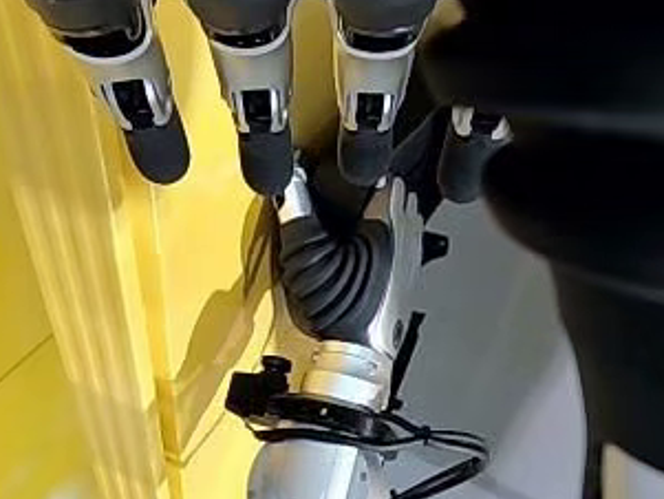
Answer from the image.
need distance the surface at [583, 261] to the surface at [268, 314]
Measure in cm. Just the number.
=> 33.3
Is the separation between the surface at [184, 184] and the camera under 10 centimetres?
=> no
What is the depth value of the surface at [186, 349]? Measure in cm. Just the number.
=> 31.5
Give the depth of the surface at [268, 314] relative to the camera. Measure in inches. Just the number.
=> 15.2
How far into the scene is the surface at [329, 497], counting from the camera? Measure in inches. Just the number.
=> 10.7
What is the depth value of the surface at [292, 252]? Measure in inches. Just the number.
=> 12.4
